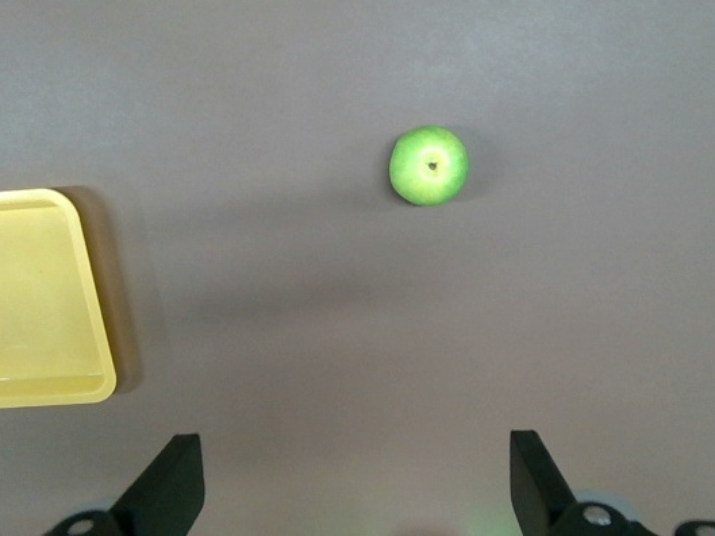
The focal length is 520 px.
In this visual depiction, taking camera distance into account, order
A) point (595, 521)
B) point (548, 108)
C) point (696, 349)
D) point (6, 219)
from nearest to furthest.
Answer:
1. point (595, 521)
2. point (548, 108)
3. point (696, 349)
4. point (6, 219)

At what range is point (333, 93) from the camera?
1.809 feet

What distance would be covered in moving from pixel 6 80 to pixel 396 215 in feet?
1.488

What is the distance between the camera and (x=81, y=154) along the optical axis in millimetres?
603

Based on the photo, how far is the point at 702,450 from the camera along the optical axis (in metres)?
0.621

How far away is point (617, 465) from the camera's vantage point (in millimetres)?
641

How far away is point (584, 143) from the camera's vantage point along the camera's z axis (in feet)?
1.754

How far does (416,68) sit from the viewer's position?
21.00 inches

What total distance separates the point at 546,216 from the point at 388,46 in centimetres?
24.8

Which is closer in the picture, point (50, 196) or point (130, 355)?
point (50, 196)

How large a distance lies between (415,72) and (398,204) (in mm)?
141

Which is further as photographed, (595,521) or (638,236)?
(638,236)

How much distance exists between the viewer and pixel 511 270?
584mm

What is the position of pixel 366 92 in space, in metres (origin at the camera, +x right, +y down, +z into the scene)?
(0.010, -0.186, 0.547)

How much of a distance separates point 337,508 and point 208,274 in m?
0.354

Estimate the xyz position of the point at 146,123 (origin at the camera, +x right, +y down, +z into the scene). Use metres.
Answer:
(-0.231, -0.159, 0.584)

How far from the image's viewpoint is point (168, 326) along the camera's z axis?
65.4cm

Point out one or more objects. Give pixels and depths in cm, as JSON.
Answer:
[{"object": "apple", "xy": [427, 168], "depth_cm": 49.8}]
